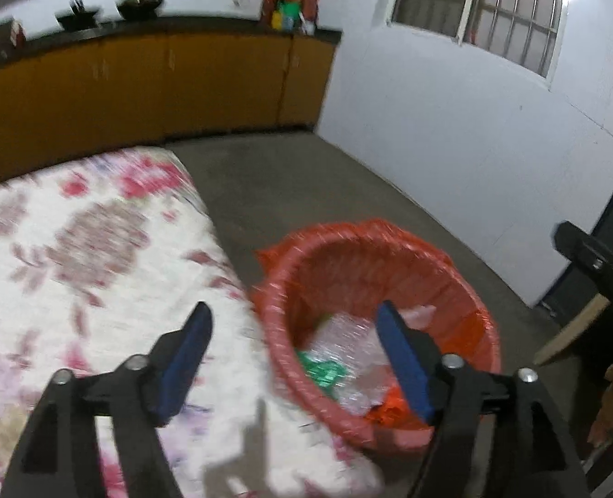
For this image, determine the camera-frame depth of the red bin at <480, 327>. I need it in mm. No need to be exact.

296mm

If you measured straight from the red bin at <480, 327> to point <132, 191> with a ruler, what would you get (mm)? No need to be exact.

496mm

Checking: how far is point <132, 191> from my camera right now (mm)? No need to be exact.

332mm

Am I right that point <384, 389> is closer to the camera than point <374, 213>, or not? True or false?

true

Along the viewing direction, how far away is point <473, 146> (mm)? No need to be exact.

1161mm

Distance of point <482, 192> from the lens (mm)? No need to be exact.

1191mm

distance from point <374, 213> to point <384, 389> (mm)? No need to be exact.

1125mm

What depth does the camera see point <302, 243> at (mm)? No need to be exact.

330mm

